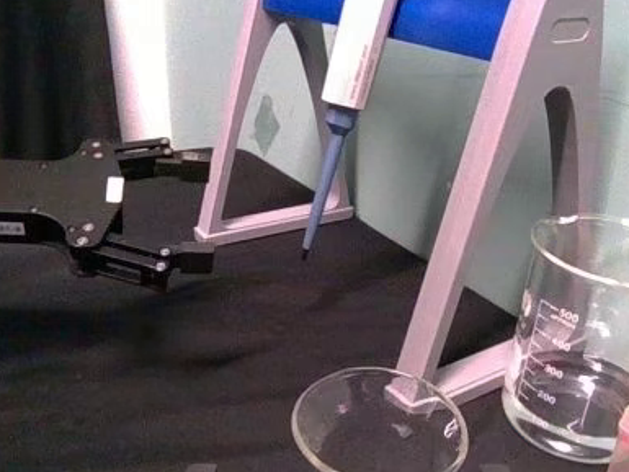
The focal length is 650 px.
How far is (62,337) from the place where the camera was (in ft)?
1.45

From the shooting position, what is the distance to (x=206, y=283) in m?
0.52

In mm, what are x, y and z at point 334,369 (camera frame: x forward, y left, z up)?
(423, -13, -89)

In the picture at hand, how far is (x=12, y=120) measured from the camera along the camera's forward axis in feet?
3.10

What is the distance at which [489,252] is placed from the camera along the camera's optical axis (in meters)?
0.52

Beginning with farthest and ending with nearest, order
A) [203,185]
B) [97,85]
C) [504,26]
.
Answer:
1. [97,85]
2. [203,185]
3. [504,26]

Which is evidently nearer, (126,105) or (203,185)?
(203,185)

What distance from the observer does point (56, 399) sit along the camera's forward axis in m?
0.38

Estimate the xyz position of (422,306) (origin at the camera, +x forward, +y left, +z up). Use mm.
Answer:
(364, -61, -40)

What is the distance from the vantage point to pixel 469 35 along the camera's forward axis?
13.94 inches

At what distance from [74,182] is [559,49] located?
0.870 ft

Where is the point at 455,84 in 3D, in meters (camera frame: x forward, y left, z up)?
(0.521, -0.112, 0.121)

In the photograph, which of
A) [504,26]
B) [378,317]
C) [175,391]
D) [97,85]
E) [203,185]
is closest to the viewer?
[504,26]

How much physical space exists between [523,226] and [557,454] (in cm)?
18.7

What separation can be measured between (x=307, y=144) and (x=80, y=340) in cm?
38.1

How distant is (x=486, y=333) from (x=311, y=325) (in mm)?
130

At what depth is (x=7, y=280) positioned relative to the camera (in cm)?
51.0

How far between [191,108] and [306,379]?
683mm

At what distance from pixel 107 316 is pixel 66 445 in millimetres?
134

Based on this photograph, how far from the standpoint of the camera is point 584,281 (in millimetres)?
316

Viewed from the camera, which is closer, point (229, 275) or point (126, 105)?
point (229, 275)

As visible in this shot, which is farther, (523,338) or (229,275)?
(229,275)

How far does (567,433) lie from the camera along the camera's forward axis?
348mm
